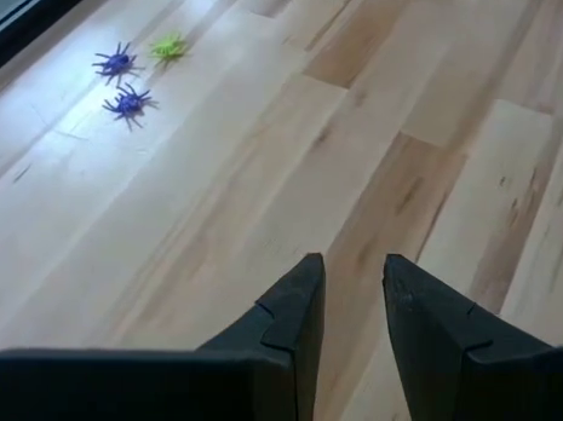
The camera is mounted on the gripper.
Query: In a left-right flipped copy of this image, is the gripper to the right or left of the yellow-green spider near (x=167, y=50)?
A) right
B) left
Result: B) left
Query: Should someone who says the purple spider near (x=119, y=64) appears right of the gripper in the wrist camera view be corrected?
A) no
B) yes
Result: B) yes
